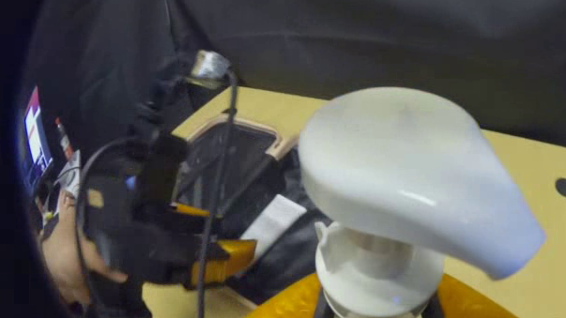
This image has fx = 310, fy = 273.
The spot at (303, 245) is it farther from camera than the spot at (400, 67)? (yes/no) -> no
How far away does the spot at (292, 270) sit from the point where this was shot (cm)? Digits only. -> 38.4
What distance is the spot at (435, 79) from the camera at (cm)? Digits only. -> 58.6
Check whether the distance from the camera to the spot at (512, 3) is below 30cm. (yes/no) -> no
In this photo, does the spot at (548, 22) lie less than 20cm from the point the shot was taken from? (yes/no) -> no
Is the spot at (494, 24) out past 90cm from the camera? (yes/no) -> no
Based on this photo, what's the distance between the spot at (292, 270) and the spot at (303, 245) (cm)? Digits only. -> 4.5
